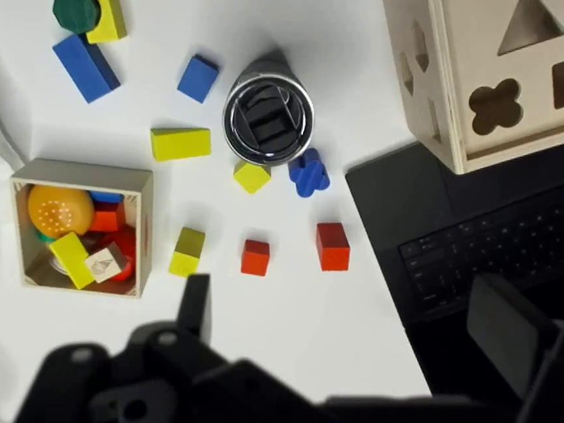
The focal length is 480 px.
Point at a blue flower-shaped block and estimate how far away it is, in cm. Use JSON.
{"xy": [307, 171], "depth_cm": 49.0}
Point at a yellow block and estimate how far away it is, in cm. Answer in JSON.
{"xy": [176, 143], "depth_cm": 50.4}
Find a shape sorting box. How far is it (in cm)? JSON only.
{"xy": [520, 69], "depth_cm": 35.7}
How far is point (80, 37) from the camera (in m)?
0.451
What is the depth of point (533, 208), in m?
0.540
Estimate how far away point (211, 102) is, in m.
0.501
